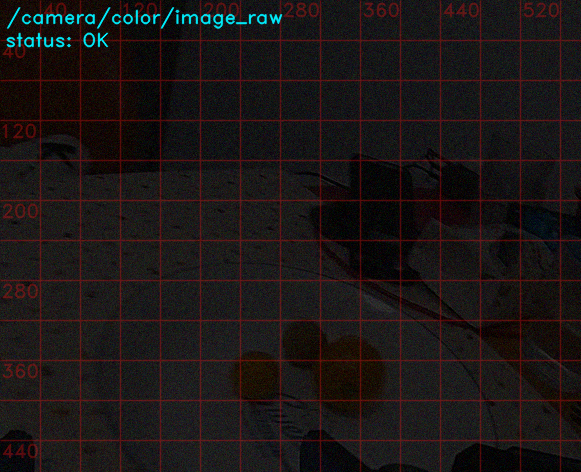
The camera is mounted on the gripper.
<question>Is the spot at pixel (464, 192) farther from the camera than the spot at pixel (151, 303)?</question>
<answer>yes</answer>
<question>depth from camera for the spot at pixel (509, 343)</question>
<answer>43.5 cm</answer>
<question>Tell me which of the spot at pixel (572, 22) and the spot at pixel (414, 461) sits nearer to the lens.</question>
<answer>the spot at pixel (414, 461)</answer>
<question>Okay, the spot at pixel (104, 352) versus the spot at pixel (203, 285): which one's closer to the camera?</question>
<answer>the spot at pixel (104, 352)</answer>
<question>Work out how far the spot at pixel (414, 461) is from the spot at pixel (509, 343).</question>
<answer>20.2 cm</answer>
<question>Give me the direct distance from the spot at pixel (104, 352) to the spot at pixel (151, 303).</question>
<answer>5.3 cm</answer>
